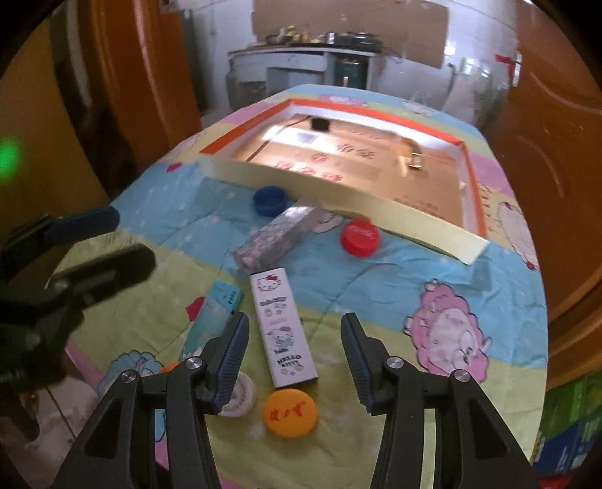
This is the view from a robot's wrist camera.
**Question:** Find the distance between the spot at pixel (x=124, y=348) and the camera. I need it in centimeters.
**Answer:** About 13.2 centimeters.

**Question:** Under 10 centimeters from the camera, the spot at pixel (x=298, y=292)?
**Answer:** No.

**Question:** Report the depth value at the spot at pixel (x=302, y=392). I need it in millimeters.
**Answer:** About 110 millimeters.

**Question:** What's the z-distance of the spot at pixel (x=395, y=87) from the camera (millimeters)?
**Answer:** About 1428 millimeters.

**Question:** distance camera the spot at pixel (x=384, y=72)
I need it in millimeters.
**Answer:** About 1362 millimeters.

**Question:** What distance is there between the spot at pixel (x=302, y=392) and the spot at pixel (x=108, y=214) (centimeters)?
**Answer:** About 16.9 centimeters.

